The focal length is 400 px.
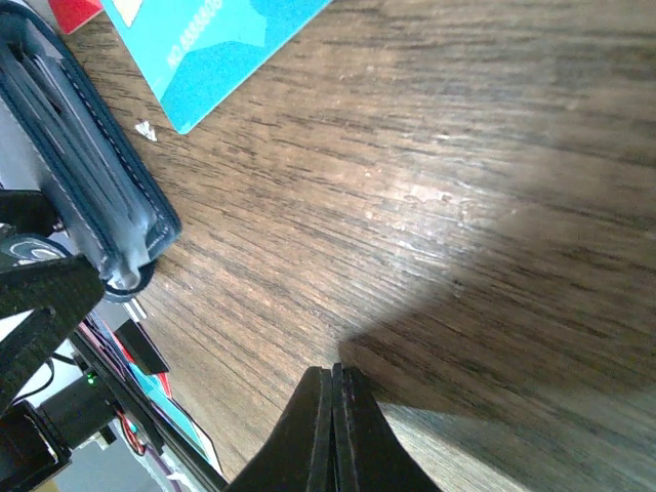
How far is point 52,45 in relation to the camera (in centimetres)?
10.9

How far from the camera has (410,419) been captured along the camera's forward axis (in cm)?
8.7

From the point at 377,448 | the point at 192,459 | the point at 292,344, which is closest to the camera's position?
the point at 377,448

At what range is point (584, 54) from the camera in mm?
38

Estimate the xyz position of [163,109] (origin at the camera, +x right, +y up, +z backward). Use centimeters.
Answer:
(-3.7, 3.1, -9.1)

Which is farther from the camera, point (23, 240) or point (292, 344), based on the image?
point (23, 240)

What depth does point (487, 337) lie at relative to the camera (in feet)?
0.203

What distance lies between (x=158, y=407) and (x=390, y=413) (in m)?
0.295

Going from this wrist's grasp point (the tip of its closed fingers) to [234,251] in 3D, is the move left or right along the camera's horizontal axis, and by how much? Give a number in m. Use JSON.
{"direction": "left", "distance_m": 0.025}

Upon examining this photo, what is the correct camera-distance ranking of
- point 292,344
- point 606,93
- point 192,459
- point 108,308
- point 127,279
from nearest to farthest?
point 606,93
point 292,344
point 127,279
point 108,308
point 192,459

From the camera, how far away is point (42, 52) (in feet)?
0.364

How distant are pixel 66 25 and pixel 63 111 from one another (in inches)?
0.89

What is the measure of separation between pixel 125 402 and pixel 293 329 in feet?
1.321

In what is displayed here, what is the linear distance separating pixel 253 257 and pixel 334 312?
0.084 feet

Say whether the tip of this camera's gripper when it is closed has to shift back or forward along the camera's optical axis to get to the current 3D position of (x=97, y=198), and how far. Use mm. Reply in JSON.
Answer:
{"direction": "forward", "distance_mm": 21}

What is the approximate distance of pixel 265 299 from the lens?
0.346 ft

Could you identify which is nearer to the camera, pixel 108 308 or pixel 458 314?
pixel 458 314

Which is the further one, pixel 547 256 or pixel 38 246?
pixel 38 246

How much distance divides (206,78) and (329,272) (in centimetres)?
4.4

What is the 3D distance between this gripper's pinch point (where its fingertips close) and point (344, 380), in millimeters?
13

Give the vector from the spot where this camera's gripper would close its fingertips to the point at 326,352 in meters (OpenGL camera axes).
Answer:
(-0.001, 0.009, -0.002)

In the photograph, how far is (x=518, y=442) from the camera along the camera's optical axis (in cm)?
6.8

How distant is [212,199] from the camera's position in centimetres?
9.8

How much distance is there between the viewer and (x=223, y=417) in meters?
0.200

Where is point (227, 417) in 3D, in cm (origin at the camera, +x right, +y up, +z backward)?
(-4.8, -8.4, -19.5)

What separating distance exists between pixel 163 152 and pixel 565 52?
9.3cm

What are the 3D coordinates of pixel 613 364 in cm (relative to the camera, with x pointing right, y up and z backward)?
(3.6, -1.5, -5.0)
